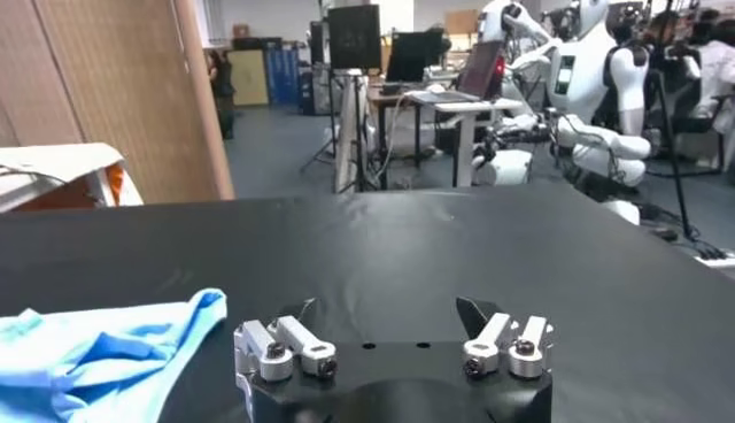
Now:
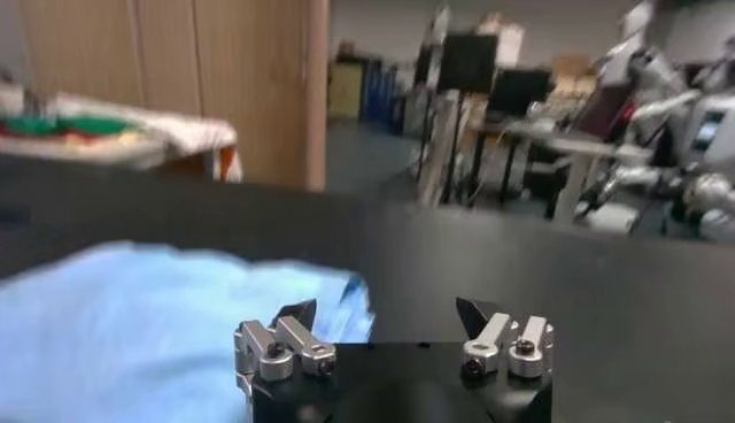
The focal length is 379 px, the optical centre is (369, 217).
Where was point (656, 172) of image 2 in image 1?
[532, 118]
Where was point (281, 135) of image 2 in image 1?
[178, 139]
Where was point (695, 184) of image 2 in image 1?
[557, 125]
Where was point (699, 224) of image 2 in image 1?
[571, 156]
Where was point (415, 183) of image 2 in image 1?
[332, 160]
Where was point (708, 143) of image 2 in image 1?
[566, 85]
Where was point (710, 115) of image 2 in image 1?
[564, 61]
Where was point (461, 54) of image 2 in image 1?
[346, 29]
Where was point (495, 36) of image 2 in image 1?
[377, 4]
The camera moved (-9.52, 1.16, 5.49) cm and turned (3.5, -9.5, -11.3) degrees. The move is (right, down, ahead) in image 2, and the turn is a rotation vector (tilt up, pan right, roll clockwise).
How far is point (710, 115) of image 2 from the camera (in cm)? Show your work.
In image 1: (564, 61)
Lens distortion: small
With the camera's turn undone = (564, 61) rotated by (-3.5, 9.5, 11.3) degrees = (674, 122)
Disparity in x = 674 - 710 = -36 px
Pixels from centre = 674 - 369 = 305 px
Depth = (focal length * move right - pixels from centre * move ahead) / disparity = (379 * (-9.52) - 305 * 5.49) / (-36) = (-3608.08 - 1674.45) / (-36) = -5282.53 / (-36) = 146.7 cm
